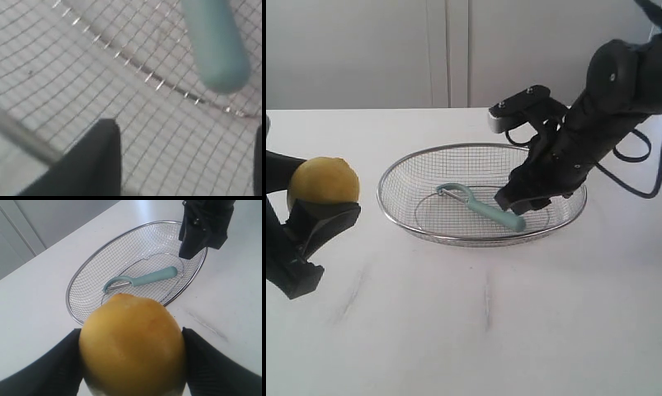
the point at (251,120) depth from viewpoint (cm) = 20.8
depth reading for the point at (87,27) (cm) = 21.4
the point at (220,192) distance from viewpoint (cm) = 21.3
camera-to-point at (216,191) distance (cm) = 21.4
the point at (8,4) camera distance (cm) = 22.0
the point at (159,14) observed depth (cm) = 21.0
